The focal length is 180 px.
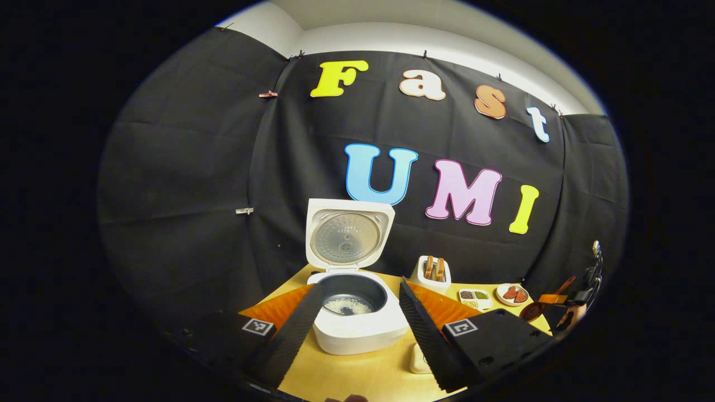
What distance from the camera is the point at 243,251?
2.670ft

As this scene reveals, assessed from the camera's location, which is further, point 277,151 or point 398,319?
point 277,151

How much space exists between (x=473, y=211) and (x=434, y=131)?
1.491 feet

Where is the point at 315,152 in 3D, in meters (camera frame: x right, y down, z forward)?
(-0.215, -0.289, 0.820)

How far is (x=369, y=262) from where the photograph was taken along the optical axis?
0.553 metres

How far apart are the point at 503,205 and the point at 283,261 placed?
49.00 inches

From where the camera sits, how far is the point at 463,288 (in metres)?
0.645

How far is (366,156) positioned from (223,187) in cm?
70.7

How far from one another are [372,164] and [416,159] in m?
0.199

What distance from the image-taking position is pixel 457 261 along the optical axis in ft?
2.427

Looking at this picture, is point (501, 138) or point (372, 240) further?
point (501, 138)

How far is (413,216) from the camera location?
77.4 cm

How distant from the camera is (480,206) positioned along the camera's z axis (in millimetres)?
693

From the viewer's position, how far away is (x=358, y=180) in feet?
2.622

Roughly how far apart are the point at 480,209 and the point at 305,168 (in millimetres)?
870

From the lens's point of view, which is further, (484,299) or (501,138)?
(501,138)

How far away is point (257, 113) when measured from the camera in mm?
735

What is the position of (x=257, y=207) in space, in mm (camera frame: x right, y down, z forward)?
(-559, 17, 865)

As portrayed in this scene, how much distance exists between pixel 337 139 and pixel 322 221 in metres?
0.524

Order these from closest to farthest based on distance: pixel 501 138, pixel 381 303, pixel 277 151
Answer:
1. pixel 381 303
2. pixel 501 138
3. pixel 277 151

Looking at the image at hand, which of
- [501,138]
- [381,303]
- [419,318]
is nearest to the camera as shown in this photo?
[419,318]

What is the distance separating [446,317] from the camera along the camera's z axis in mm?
76

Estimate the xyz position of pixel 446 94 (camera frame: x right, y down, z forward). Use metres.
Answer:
(0.426, -0.615, 0.642)
